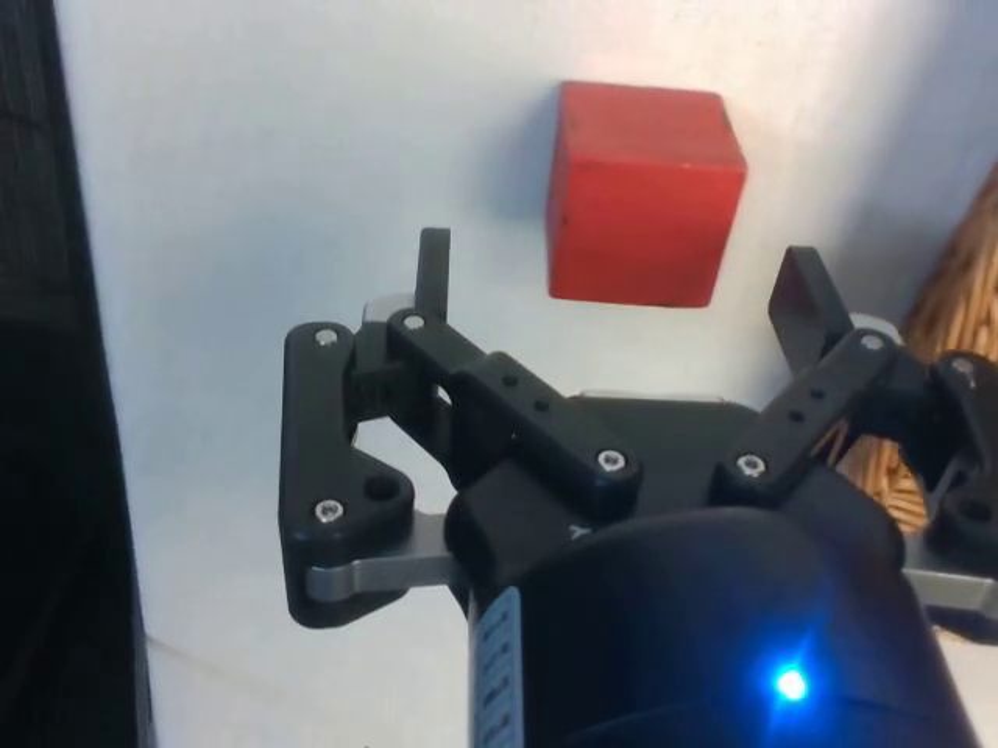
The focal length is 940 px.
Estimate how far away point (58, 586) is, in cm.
109.9
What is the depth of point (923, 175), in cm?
31.0
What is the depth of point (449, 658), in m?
0.502
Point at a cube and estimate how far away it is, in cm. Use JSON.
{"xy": [649, 170], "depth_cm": 25.8}
